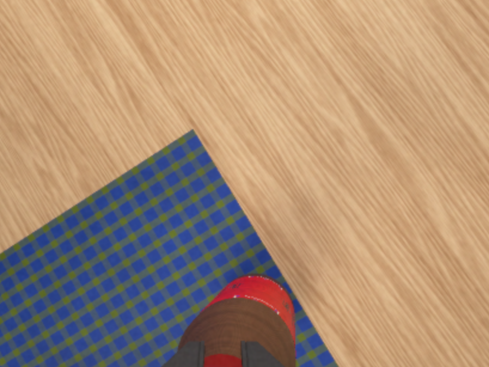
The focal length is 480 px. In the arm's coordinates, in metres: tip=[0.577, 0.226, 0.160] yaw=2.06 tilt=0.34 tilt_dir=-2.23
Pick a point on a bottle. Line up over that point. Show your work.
Bottle: at (224, 336)
Spot straight below the gripper: (262, 272)
Gap right in the image ≈ -0.007 m
Gap up in the image ≈ -0.010 m
Image right, in the arm's axes = (cos(yaw), sin(yaw)) = (cos(2.06), sin(2.06)) = (-0.470, 0.883)
Image up, in the arm's axes = (-sin(yaw), cos(yaw)) = (-0.883, -0.470)
Move = gap right × image right + gap up × image up = -0.007 × (-0.470, 0.883) + (-0.010) × (-0.883, -0.470) = (0.012, -0.001) m
Goal = tip + move = (0.577, 0.226) + (0.012, -0.001) = (0.589, 0.225) m
Distance to move = √(0.012² + (-0.001)²) = 0.012 m
Already lined up (within 0.02 m)? 0.012 < 0.02, so yes
